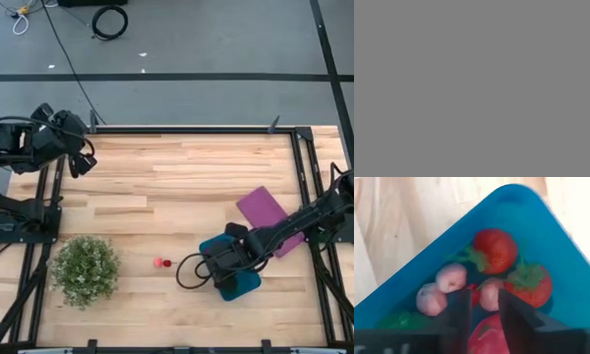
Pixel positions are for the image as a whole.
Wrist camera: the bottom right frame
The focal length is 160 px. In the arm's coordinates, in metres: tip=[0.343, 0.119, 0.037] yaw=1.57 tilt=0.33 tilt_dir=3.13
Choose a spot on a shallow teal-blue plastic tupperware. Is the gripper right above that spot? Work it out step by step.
Shallow teal-blue plastic tupperware: at (571, 260)
Spot straight below the gripper: (484, 287)
Gap right in the picture ≈ 0.091 m
Gap up in the picture ≈ 0.022 m
Picture right, in the arm's axes = (cos(yaw), sin(yaw)) = (cos(1.57), sin(1.57)) = (0.001, 1.000)
Picture up, in the arm's axes = (-sin(yaw), cos(yaw)) = (-1.000, 0.001)
Move = gap right × picture right + gap up × picture up = 0.091 × (0.001, 1.000) + 0.022 × (-1.000, 0.001) = (-0.022, 0.091) m
Target = tip + move = (0.343, 0.119) + (-0.022, 0.091) = (0.321, 0.210) m
Length of the move = √((-0.022)² + 0.091²) = 0.094 m
Lined up (within 0.02 m)? 0.094 ≥ 0.02, so no
